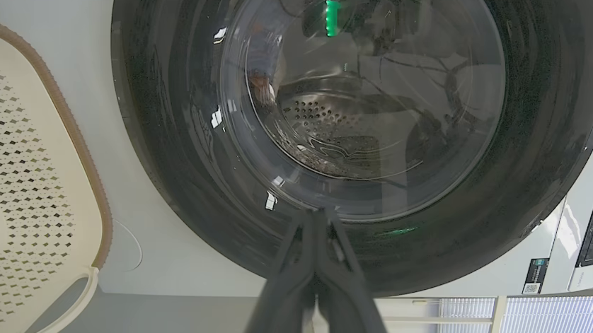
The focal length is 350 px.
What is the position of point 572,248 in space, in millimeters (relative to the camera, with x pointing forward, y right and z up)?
(373, 321, -97)

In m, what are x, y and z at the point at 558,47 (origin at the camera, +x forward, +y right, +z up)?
(0.260, 0.216, 0.099)

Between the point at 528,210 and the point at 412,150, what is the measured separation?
0.417 ft

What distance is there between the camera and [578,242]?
36.8 centimetres

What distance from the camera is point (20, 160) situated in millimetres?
408

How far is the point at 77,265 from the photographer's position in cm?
40.4

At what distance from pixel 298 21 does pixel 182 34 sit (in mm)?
111

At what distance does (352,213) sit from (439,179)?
104mm

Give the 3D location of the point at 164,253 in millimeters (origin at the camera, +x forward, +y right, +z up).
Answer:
(491, -182, -121)

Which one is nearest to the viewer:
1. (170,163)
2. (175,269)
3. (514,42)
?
(514,42)

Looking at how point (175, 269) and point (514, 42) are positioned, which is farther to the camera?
point (175, 269)

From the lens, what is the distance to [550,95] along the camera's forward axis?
0.279 metres

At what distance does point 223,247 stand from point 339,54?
0.250m

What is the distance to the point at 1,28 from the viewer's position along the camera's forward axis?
1.025 ft

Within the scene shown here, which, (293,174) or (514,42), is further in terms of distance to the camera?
(293,174)

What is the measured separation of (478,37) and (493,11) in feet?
0.083

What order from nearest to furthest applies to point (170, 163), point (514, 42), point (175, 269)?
point (514, 42) < point (170, 163) < point (175, 269)

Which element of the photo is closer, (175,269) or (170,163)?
(170,163)

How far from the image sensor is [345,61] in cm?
35.1

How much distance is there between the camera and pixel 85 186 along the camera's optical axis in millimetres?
418

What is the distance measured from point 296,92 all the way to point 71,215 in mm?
305

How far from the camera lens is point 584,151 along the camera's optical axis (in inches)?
11.03

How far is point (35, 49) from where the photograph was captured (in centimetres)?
37.4
